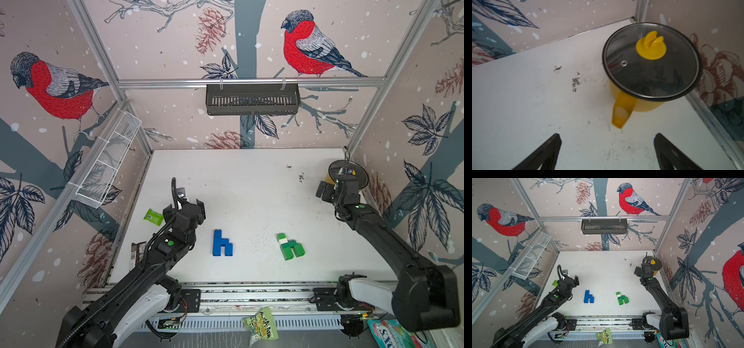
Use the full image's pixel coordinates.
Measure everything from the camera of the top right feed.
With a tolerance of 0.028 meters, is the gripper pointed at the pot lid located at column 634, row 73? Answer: no
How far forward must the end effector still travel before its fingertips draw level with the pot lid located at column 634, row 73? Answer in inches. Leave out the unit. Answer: 3.4
